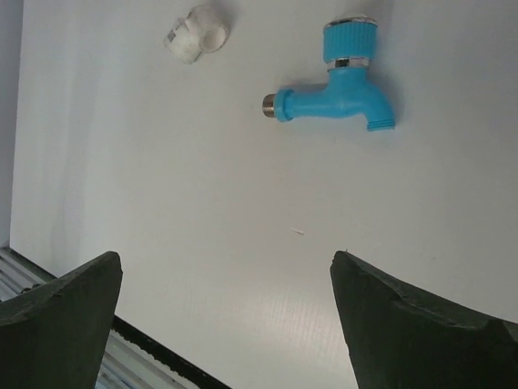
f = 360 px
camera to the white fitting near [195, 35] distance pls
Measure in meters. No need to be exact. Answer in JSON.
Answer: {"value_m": 0.35}
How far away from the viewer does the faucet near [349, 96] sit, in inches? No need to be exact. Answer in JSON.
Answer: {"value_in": 10}
